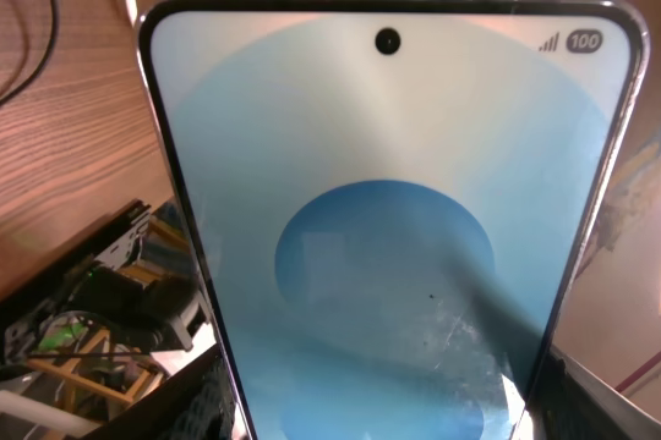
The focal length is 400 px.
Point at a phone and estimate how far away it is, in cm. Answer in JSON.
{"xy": [391, 132], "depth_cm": 6.1}
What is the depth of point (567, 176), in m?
0.064
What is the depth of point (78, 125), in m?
0.370
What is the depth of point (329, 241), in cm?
7.1
